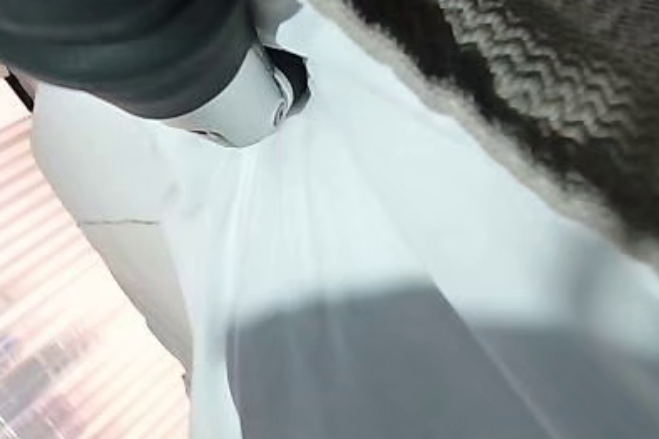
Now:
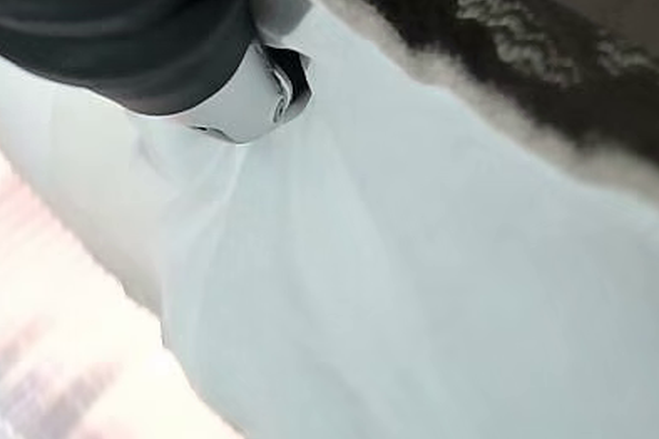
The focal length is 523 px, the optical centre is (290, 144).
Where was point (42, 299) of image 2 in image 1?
[26, 261]
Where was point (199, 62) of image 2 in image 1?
on the gripper
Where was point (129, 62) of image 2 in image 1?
on the gripper
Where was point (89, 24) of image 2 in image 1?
on the gripper
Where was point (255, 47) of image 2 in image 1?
on the gripper
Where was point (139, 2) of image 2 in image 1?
on the gripper
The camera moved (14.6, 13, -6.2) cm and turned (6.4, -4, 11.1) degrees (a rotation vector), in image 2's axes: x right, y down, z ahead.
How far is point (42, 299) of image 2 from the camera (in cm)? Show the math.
Same point in image 1: (26, 261)
Lens distortion: small
Without the rotation = (26, 261) rotated by (-6.4, 4, -11.1) degrees = (94, 365)
Disparity in y = 365 - 299 = 66 px
Pixels from centre = 365 - 144 = 221 px
Depth = (focal length * move down - pixels from centre * move ahead) / disparity = (523 * 13 - 221 * (-6.2)) / 66 = (6799 - (-1370.2)) / 66 = 8169.2 / 66 = 123.8 cm
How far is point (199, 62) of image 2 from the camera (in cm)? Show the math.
Same point in image 1: it moves with the camera, so can't triangulate
Depth by eye ~ 9.2 cm
